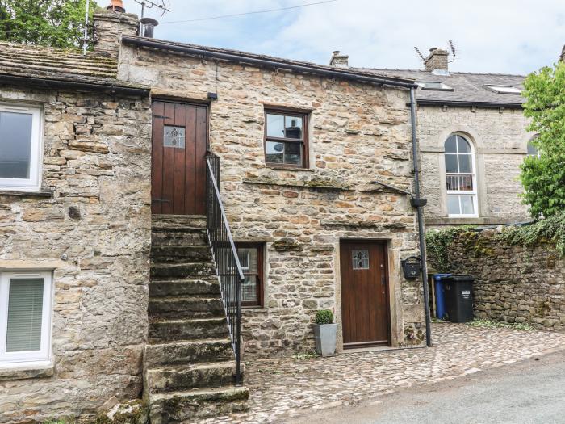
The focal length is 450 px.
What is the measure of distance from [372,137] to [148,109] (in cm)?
472

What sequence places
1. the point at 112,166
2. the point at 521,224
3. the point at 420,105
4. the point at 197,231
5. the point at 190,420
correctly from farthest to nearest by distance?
the point at 420,105
the point at 521,224
the point at 197,231
the point at 112,166
the point at 190,420

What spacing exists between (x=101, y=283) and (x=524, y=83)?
33.2 ft

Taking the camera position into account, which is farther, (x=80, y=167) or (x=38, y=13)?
(x=38, y=13)

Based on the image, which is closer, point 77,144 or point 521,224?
point 77,144

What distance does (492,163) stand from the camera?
14.6 meters

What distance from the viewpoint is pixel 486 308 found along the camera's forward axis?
11.3 metres

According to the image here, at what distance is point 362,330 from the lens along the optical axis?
8688 mm

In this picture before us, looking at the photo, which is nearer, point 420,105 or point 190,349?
point 190,349

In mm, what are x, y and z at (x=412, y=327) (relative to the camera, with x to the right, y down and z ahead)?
(2492, 2220, 8742)

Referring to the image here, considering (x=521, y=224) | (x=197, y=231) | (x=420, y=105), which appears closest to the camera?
(x=197, y=231)

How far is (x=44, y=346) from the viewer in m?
5.16

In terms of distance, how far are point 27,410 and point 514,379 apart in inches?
232

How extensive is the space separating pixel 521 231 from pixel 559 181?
1.33 metres

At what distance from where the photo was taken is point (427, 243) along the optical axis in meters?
13.1

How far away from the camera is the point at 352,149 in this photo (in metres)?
8.82

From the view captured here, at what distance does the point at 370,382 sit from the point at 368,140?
185 inches

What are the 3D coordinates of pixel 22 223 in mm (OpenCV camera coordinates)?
(-2955, 128, 5160)

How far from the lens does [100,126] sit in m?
5.64

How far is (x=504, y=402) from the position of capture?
505 centimetres

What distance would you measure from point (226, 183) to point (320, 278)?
240 cm

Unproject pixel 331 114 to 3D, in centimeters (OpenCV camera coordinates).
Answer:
(94, -188, 875)

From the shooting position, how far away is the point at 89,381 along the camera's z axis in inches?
203
